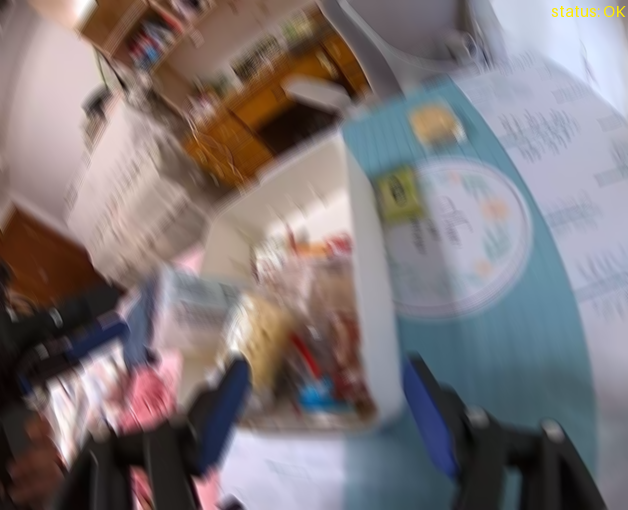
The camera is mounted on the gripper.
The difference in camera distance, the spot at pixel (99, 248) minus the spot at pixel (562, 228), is 160.8 centimeters.
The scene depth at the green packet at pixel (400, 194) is 31.7 centimeters.
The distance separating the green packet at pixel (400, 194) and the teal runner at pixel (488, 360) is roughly 20.6 centimeters.
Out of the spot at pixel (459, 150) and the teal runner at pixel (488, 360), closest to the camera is the teal runner at pixel (488, 360).
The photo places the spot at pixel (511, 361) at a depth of 17.8 centimeters.
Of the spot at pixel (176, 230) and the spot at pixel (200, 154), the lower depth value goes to the spot at pixel (200, 154).
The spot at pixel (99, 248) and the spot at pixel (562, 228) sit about 252.4 centimeters from each other.
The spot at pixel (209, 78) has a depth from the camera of 142.5 centimeters.
